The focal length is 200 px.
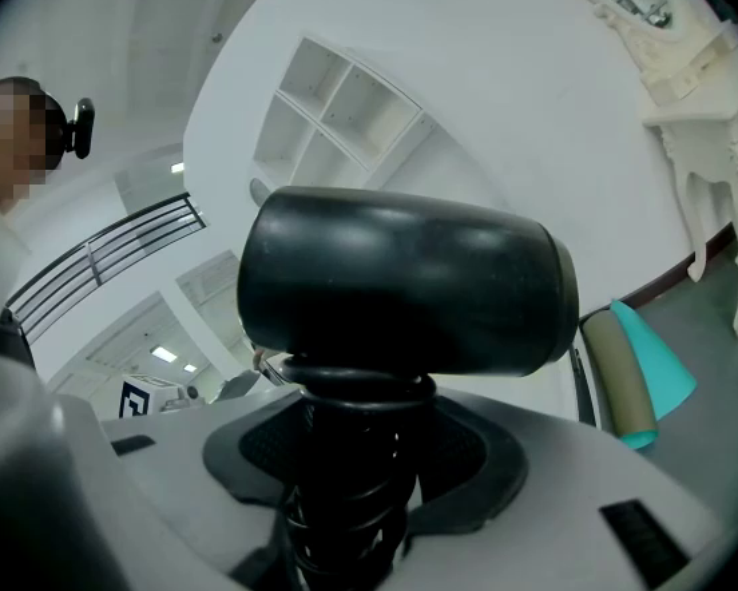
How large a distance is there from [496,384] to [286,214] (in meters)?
1.33

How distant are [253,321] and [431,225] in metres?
0.08

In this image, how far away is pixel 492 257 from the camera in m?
0.07

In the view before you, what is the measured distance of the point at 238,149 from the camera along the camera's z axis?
47.88 inches

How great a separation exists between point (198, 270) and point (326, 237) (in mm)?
2894

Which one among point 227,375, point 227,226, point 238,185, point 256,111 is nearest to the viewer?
point 256,111

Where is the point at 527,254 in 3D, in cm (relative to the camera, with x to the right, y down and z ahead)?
(6.3, -1.5, 6.8)

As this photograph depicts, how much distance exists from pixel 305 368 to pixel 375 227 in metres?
0.06

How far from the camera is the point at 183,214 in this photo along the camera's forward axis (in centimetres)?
212.3

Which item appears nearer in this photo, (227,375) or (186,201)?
(227,375)

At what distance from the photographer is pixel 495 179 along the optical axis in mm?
657

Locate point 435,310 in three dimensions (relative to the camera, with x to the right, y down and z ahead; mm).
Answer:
(24, 6, 70)

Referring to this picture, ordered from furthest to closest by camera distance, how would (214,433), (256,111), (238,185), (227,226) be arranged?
(227,226) > (238,185) > (256,111) > (214,433)

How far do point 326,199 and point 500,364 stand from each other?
10.2 centimetres

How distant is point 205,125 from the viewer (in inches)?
47.97

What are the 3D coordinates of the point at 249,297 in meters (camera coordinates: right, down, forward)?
(-0.046, 0.001, 0.070)

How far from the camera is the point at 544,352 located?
0.07m

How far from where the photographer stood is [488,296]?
6.8 centimetres

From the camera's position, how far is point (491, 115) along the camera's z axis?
1.706ft

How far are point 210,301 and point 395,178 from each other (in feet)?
11.36

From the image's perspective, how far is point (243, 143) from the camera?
1156mm

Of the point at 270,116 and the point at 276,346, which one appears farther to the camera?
the point at 270,116

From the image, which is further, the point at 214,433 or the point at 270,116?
the point at 270,116
